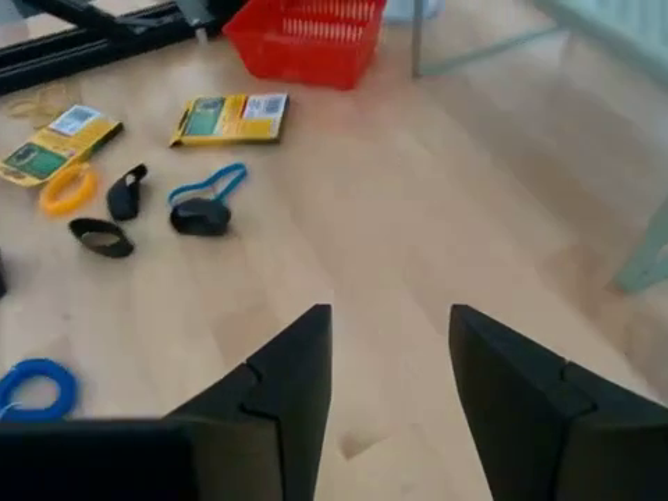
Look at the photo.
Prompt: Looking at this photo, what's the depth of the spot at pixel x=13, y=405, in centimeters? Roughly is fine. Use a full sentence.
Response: Measured from the camera, the spot at pixel x=13, y=405 is 31 centimeters away.

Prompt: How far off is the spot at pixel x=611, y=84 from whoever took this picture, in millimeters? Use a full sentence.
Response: Measured from the camera, the spot at pixel x=611, y=84 is 454 millimeters away.

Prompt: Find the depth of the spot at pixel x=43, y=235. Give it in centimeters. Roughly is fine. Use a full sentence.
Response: Seen from the camera, the spot at pixel x=43, y=235 lies at a depth of 40 centimeters.

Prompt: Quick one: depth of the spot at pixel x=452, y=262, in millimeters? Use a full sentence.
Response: The depth of the spot at pixel x=452, y=262 is 344 millimeters.

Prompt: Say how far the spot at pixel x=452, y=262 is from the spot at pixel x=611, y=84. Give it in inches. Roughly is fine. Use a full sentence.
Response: Measured point to point, the spot at pixel x=452, y=262 and the spot at pixel x=611, y=84 are 11 inches apart.

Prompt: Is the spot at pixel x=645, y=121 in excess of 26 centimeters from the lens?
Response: yep

